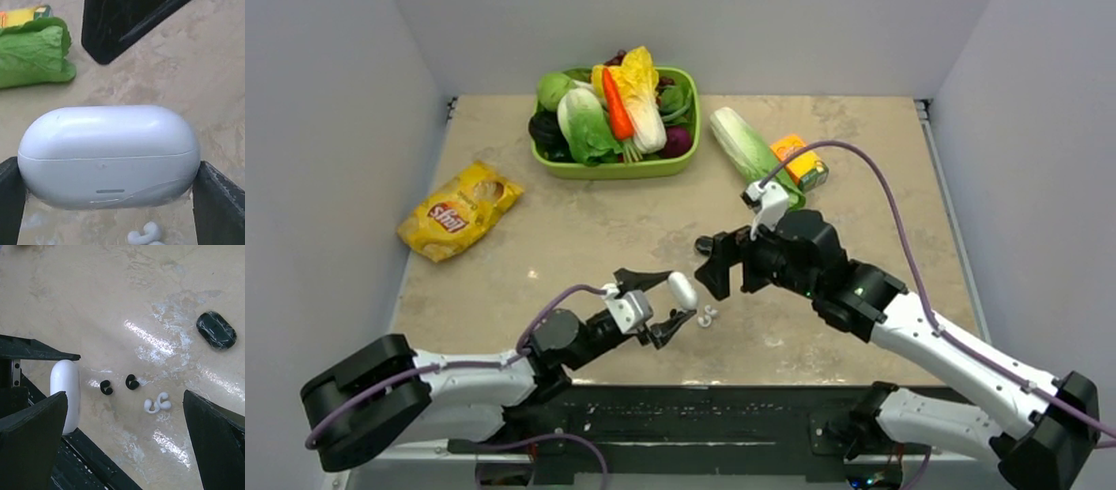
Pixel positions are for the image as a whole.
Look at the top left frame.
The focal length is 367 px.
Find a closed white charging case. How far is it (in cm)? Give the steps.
Position in the image: (108, 156)
Endpoints: (18, 160), (199, 154)
Apparent size = sqrt((199 - 18)^2 + (160 - 154)^2) = 181 px
Physical size: about 6.5 cm
Distance from the camera = focal length * physical size / apparent size = 367 * 6.5 / 181 = 13.2 cm
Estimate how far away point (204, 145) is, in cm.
37.0
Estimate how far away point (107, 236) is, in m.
0.311
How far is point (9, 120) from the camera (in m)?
0.442
